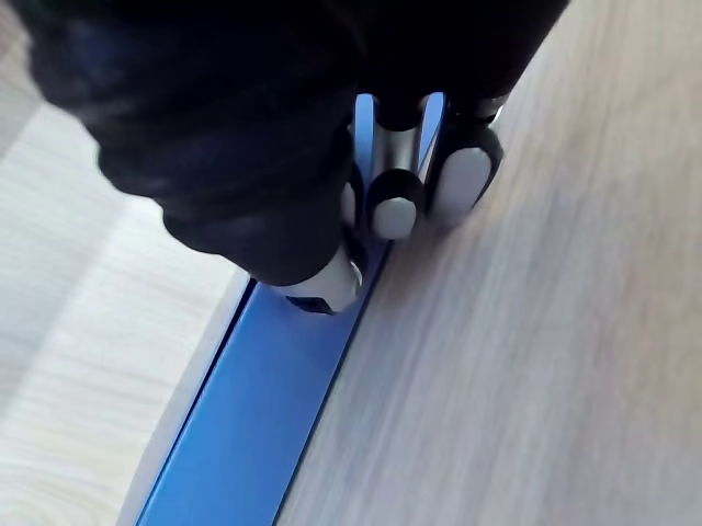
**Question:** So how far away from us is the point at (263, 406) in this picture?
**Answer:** Maybe 0.130 meters.

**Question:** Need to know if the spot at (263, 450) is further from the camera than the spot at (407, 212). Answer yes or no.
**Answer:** yes

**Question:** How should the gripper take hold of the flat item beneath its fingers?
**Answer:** Close the fingers gently on its opposite long edges, without pressing down hard on the surface below.

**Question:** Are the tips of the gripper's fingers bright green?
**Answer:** No, they're light grey.

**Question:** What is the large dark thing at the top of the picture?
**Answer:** A black robotic hand or gripper

